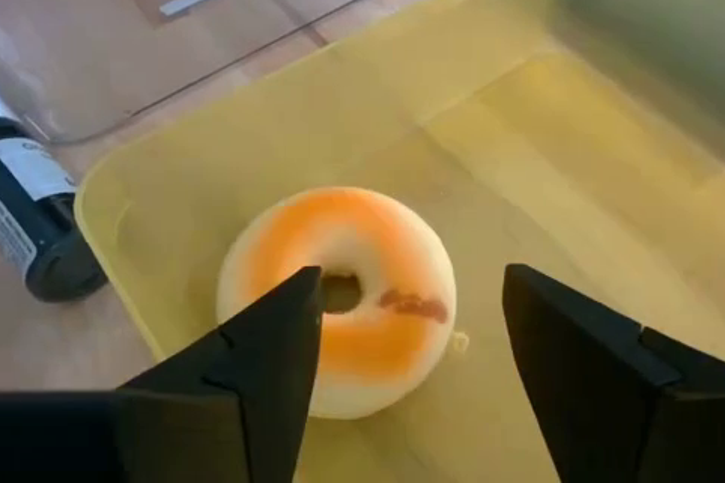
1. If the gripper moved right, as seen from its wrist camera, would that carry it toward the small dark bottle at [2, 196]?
no
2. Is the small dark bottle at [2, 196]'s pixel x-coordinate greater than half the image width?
no
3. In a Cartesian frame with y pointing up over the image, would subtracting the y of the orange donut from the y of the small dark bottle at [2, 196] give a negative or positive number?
positive
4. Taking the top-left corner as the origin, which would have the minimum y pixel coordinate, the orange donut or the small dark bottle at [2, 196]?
the small dark bottle
